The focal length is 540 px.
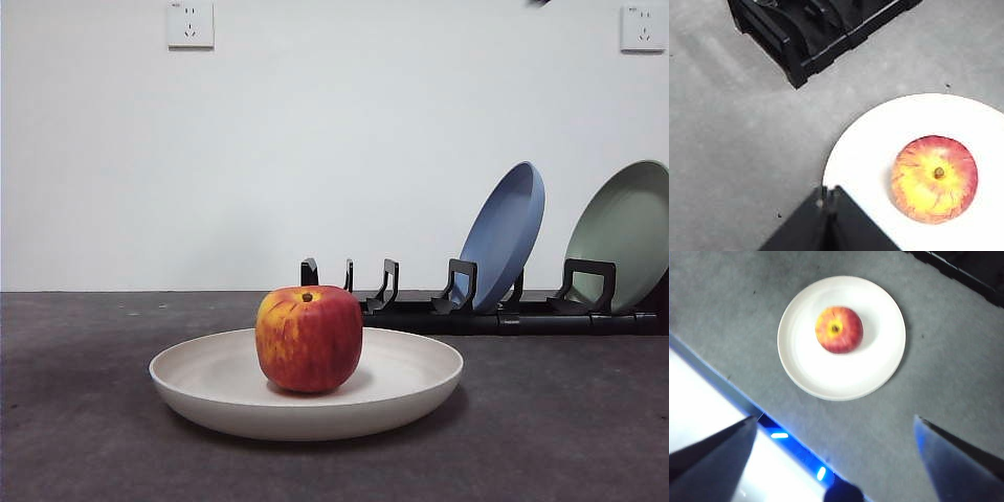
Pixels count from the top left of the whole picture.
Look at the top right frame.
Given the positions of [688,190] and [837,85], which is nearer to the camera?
[688,190]

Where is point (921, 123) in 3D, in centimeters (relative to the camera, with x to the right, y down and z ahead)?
(8.4, -0.2, 53.4)

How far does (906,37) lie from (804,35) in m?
0.115

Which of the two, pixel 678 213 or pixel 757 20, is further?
pixel 757 20

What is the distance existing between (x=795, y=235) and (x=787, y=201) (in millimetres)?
416

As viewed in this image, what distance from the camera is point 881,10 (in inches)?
23.61

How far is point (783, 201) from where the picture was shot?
0.514 metres

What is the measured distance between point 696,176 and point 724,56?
15.0cm

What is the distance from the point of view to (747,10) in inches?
22.66

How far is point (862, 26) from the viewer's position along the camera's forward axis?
591 mm

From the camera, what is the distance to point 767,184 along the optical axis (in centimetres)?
52.4

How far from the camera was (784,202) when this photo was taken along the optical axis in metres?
0.514

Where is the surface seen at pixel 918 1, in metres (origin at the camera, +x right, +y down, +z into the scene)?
(0.095, -0.144, 0.627)

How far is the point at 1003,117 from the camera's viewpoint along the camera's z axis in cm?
51.5

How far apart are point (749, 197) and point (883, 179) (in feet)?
0.419

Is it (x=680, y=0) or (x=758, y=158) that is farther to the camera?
(x=680, y=0)

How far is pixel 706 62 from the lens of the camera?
23.99 inches
